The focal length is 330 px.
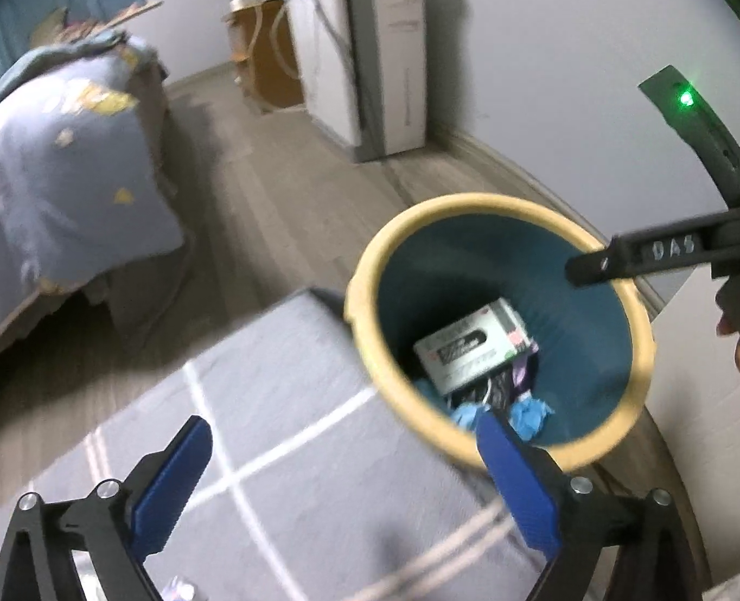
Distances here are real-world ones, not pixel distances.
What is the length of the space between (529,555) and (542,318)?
0.933 ft

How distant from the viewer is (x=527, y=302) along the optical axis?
15.02 inches

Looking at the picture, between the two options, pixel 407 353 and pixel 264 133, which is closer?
pixel 407 353

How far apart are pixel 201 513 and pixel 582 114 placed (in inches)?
31.00

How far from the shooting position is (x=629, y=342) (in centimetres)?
22.3

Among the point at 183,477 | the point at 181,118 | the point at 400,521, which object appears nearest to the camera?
the point at 183,477

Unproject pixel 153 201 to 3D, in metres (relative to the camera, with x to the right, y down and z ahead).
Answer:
(-0.315, -0.154, 0.405)

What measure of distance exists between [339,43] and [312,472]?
807 millimetres

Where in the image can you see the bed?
(31, 194)

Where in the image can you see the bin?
(454,210)

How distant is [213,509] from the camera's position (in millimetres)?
182

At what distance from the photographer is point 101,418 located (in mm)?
441

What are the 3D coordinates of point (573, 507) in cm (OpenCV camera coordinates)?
(5.0, 4.7, 5.7)

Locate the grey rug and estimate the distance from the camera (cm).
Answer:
(292, 509), 18.4 cm

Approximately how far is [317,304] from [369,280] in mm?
58

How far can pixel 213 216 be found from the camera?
0.764 metres

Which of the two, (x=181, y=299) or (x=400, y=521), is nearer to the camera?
(x=400, y=521)

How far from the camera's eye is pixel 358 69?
656 mm

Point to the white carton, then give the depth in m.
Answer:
(471, 346), 0.374 m

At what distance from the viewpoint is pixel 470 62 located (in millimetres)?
644

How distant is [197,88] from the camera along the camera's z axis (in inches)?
73.50
